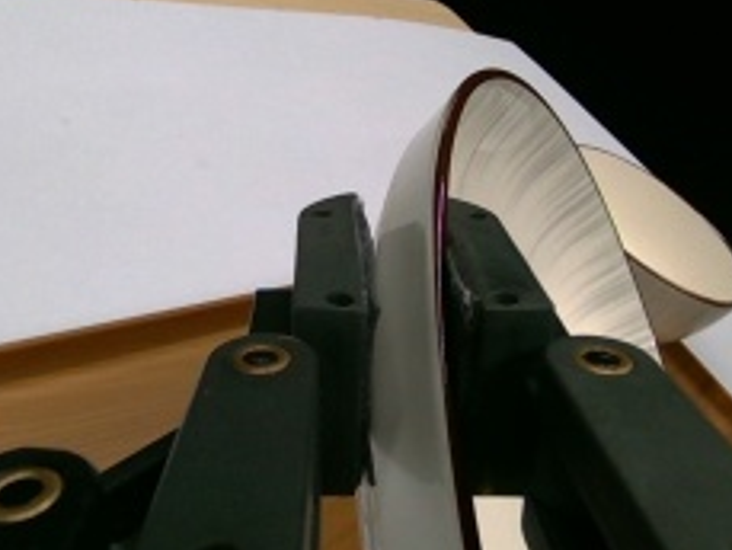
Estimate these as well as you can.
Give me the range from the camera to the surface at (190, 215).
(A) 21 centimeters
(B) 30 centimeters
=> B
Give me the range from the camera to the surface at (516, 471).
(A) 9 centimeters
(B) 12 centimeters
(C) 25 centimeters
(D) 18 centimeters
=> A
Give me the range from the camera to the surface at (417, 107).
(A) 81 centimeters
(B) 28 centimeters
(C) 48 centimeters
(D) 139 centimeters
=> C
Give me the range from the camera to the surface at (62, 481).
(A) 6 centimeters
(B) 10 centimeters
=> A
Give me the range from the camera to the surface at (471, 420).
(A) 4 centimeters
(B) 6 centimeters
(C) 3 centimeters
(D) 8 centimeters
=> D
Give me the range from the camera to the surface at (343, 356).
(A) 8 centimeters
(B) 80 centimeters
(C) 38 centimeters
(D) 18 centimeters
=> A
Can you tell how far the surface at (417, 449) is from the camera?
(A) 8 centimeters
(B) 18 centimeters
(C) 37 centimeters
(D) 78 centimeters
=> A
